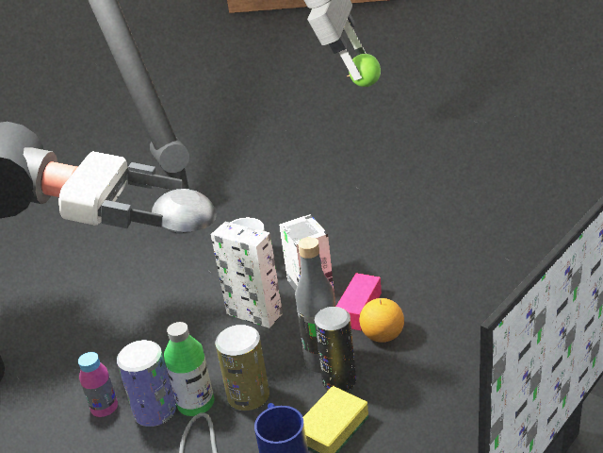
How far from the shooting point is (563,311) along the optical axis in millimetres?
878

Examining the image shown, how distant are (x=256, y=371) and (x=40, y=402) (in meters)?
0.37

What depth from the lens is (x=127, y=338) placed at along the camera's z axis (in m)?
1.41

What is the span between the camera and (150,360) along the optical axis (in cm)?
116.9

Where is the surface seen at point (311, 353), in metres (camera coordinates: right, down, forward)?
(0.016, 0.199, 1.268)

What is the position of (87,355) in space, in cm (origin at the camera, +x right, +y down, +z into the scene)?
(-32.5, 19.5, 122.6)

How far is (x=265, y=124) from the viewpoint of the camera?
2.06 meters

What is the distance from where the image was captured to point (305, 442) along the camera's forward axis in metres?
1.08

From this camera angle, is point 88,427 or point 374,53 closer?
point 88,427

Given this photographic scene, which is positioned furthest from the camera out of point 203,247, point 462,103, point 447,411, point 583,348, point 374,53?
point 374,53

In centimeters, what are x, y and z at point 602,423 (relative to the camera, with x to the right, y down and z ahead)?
(42.0, 27.4, 112.8)

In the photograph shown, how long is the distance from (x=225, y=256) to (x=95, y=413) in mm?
322

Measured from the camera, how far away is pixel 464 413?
1183mm

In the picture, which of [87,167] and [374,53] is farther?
[374,53]

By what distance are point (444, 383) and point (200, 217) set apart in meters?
0.45

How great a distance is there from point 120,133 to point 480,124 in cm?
91.4

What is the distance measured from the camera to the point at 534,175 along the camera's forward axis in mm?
1712

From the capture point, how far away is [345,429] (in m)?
1.15

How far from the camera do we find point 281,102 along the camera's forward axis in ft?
7.07

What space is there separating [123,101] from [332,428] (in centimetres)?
140.5

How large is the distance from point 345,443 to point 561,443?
0.967 ft

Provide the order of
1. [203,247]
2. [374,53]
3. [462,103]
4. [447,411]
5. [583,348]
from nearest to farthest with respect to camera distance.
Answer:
1. [583,348]
2. [447,411]
3. [203,247]
4. [462,103]
5. [374,53]
